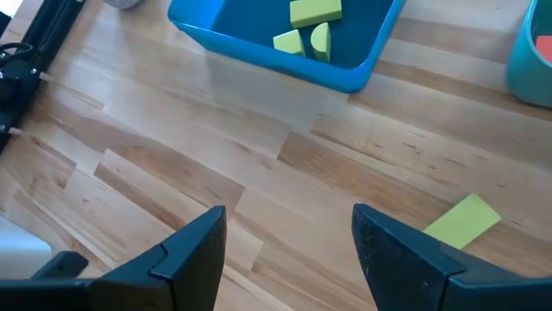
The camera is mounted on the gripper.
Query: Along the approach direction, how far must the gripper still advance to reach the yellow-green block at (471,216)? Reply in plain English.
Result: Only counting the approach direction, the yellow-green block at (471,216) is forward of the fingertip plane by 12.9 centimetres.
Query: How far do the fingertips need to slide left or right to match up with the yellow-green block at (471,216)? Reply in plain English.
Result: To be in line with the yellow-green block at (471,216), the fingertips should slide 16.9 centimetres right.
